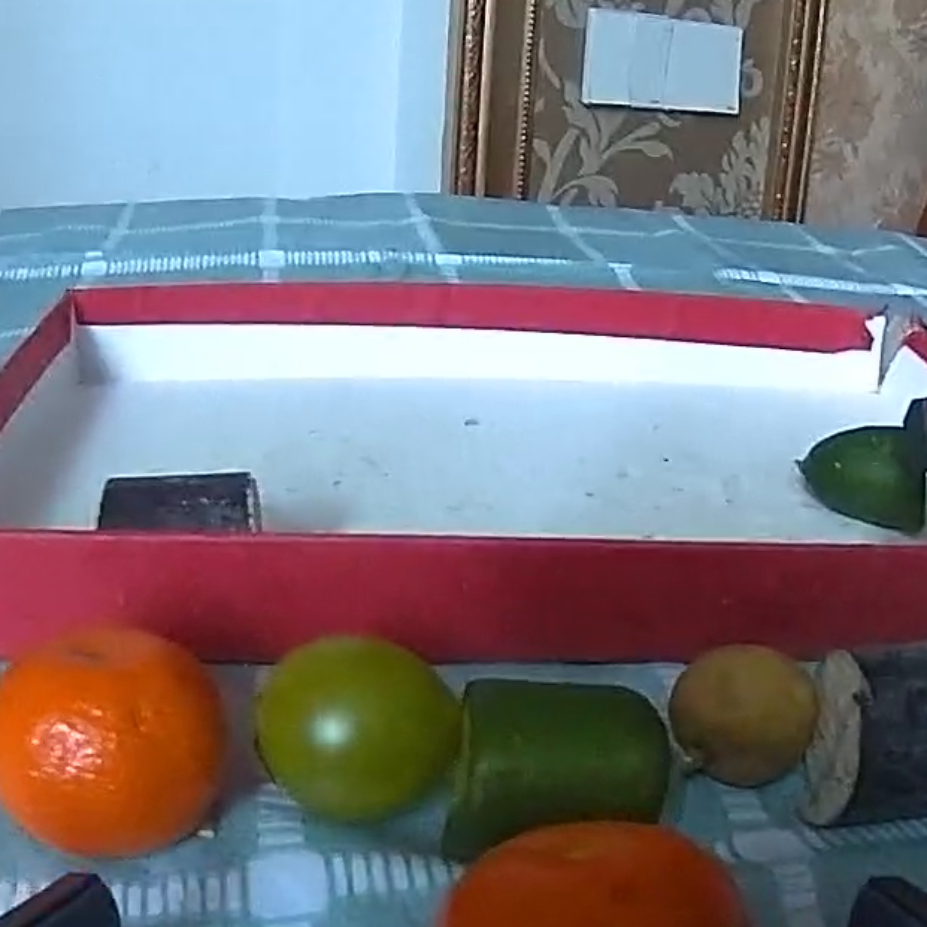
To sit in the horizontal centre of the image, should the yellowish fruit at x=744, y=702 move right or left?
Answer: left
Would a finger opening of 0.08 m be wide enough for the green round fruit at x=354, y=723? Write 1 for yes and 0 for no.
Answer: 1
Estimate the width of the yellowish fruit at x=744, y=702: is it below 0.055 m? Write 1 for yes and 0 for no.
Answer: 1
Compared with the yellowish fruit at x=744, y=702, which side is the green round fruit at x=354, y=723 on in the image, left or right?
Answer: left
